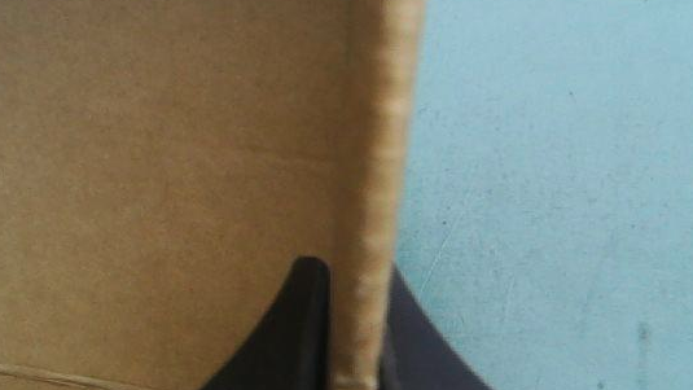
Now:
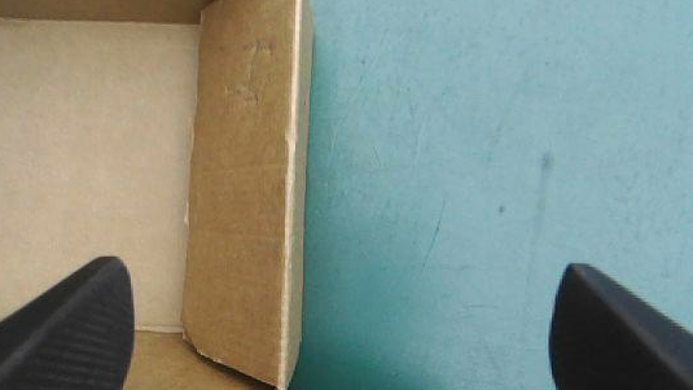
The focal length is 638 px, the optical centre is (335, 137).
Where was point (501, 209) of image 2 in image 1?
[601, 385]
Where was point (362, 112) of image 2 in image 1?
[445, 275]
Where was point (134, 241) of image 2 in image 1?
out of view
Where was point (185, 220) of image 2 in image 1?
hidden
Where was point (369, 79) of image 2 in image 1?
[451, 241]
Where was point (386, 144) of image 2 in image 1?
[472, 310]
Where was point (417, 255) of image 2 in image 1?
out of view
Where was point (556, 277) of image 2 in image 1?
out of view
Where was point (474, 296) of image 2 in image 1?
out of view
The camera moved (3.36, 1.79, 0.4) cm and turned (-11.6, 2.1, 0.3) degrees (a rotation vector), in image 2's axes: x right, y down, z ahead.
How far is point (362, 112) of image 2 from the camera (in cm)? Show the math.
Match in image 1: (445, 275)
Lens distortion: small
Without the rotation = (445, 275) rotated by (11.6, -2.1, -0.3) degrees = (419, 143)
Disparity in x = 419 − 362 = 57 px
Pixels from centre = 419 − 335 = 84 px
Depth = (focal length × move right − pixels from centre × move ahead) / disparity = (638 × 3.36 − 84 × 0.4) / 57 = (2143.68 − 33.6) / 57 = 2110.08 / 57 = 37.0 cm
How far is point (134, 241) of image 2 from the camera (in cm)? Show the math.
Match in image 1: out of view, so can't triangulate
Estimated depth ≈ 35.8 cm
